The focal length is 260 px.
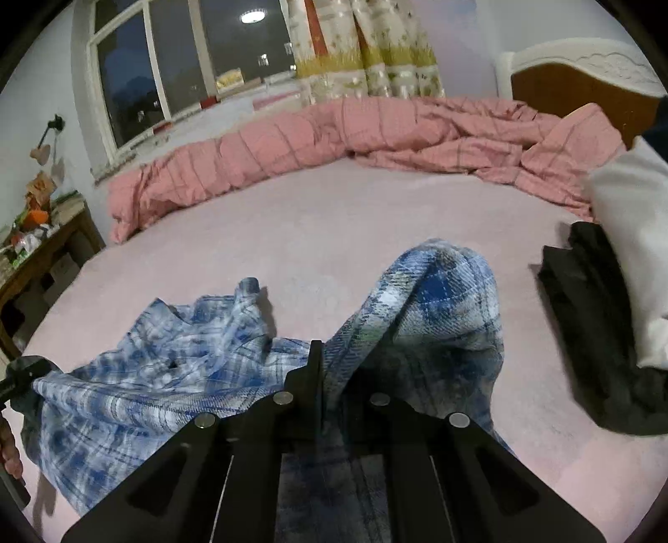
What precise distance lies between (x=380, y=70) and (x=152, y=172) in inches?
35.68

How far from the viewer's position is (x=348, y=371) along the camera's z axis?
8.8 centimetres

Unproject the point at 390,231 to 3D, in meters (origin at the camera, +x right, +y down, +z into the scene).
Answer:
(0.080, -0.069, 0.346)

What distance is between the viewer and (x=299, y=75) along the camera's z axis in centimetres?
76.6

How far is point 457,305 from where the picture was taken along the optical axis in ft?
0.264

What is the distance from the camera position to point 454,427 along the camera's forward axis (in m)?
0.061

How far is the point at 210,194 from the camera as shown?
72.4cm

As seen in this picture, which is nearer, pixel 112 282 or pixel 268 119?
pixel 112 282

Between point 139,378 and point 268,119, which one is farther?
point 268,119

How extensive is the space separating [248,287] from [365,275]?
0.127m

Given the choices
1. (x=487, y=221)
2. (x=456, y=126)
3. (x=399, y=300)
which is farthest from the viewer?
(x=456, y=126)

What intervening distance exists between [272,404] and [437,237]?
0.985 ft

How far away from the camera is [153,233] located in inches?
25.40

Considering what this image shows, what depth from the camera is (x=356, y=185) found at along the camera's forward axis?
0.531 meters

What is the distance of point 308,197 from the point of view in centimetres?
52.5

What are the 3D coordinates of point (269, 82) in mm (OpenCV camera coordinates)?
(-268, -840, 823)

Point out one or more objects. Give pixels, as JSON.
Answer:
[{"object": "headboard", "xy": [576, 79]}]

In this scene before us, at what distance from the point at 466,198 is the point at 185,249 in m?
0.547
